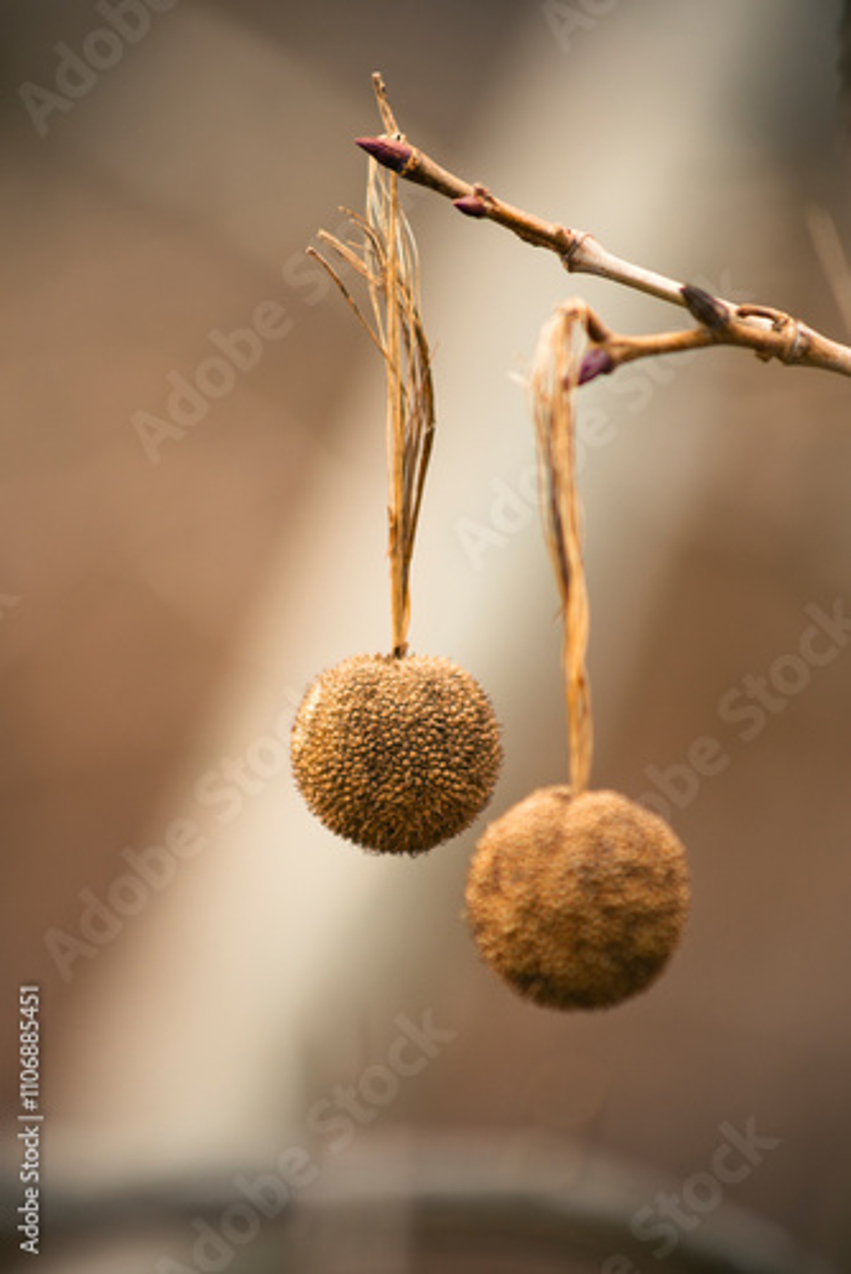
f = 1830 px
Q: Determine whether the seed ball at (577, 898) is narrower than 1 cm.
A: No
Q: From the camera, how far is the brown fiber strand at (401, 357)?
A: Roughly 26 cm.
Q: Tell me how far into the scene the seed ball at (577, 898) sits, measured from the camera.
A: Depth: 22 cm.
